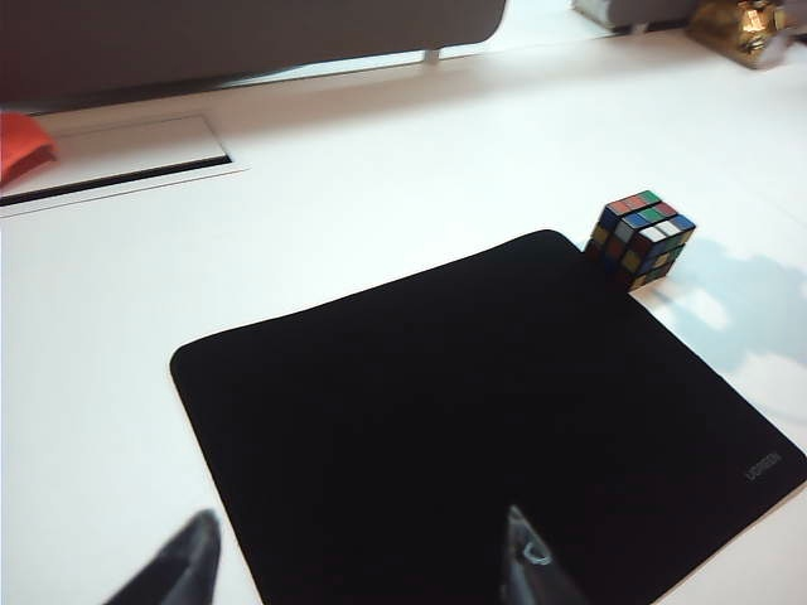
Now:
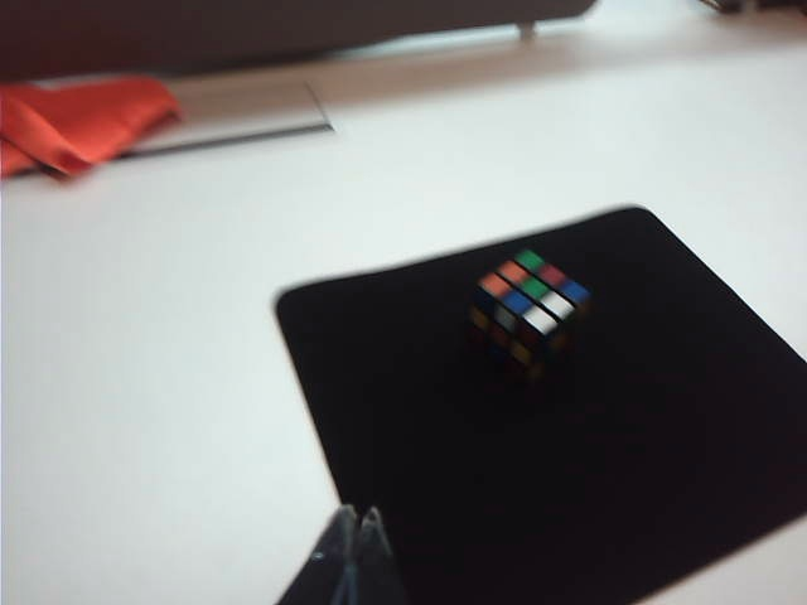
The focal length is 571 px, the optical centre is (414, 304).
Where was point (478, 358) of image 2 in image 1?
[404, 405]
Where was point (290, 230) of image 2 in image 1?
[190, 277]
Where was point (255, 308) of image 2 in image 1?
[150, 372]
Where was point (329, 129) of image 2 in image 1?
[230, 162]
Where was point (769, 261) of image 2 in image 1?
[679, 277]
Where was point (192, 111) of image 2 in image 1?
[71, 150]
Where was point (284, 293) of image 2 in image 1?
[186, 350]
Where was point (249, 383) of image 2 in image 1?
[148, 461]
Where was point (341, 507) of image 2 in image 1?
[262, 596]
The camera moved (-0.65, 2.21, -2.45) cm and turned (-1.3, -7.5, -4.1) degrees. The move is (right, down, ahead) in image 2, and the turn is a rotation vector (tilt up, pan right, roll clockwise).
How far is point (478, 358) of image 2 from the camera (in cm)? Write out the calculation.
In image 1: (404, 405)
Lens distortion: small
Without the rotation = (404, 405) rotated by (1.3, 7.5, 4.1) degrees = (472, 394)
Parallax in y = 394 - 358 = 36 px
Pixels from centre = 394 - 304 = 90 px
Depth = (focal length × move down - pixels from centre × move ahead) / parallax = (571 × 2.21 - 90 × (-2.45)) / 36 = (1261.91 - (-220.5)) / 36 = 1482.41 / 36 = 41.2 cm
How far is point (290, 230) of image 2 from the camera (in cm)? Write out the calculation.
In image 1: (190, 277)
Lens distortion: small
Without the rotation = (190, 277) rotated by (1.3, 7.5, 4.1) degrees = (275, 253)
Parallax in y = 253 - 230 = 23 px
Pixels from centre = 253 - 304 = -51 px
Depth = (focal length × move down - pixels from centre × move ahead) / parallax = (571 × 2.21 - (-51) × (-2.45)) / 23 = (1261.91 - 124.95) / 23 = 1136.96 / 23 = 49.4 cm
